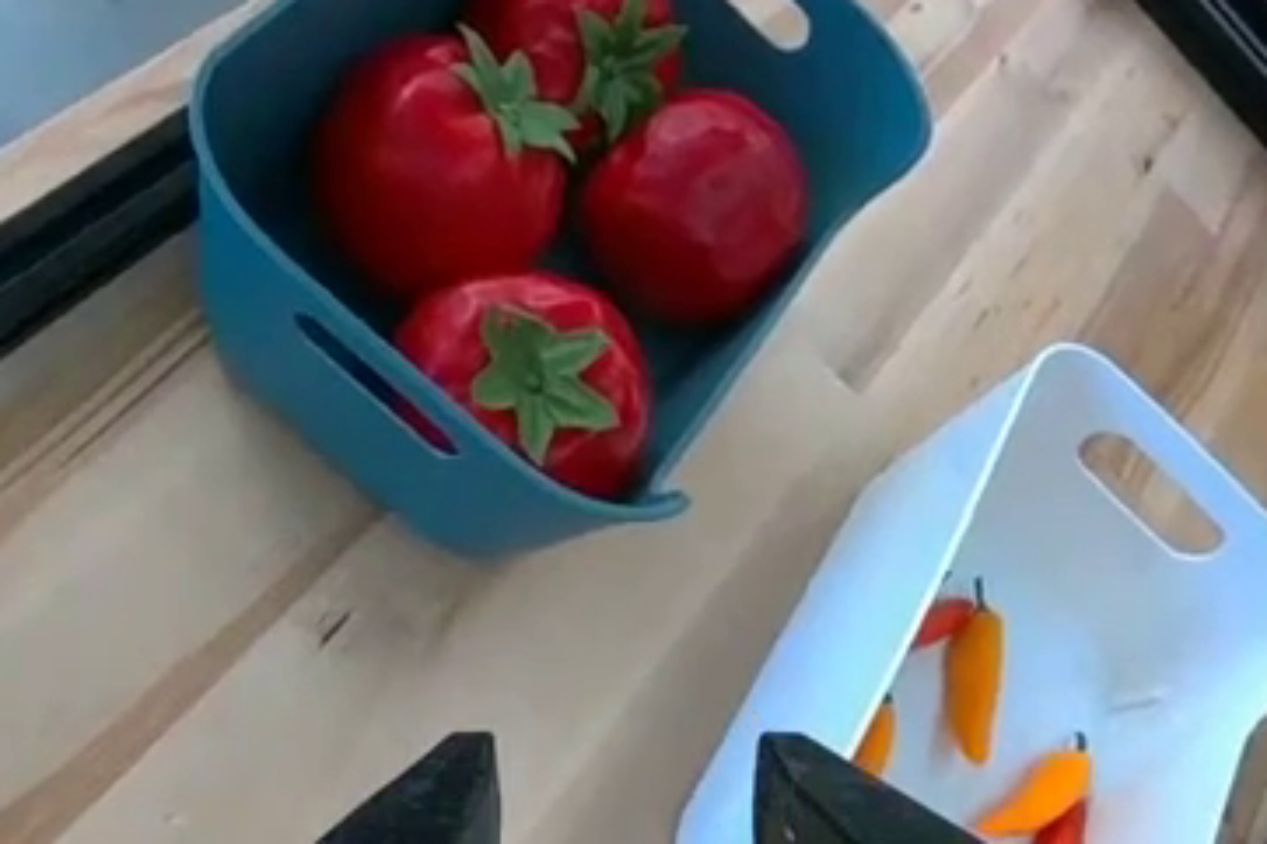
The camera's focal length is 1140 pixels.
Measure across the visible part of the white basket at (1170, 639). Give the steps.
Physical size: about 14.2 cm
Edges: (805, 591), (1221, 822)
Apparent size = sqrt((1221 - 805)^2 + (822 - 591)^2) = 476 px
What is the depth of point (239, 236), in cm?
24.1
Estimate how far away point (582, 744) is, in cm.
32.2
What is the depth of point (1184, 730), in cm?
37.0
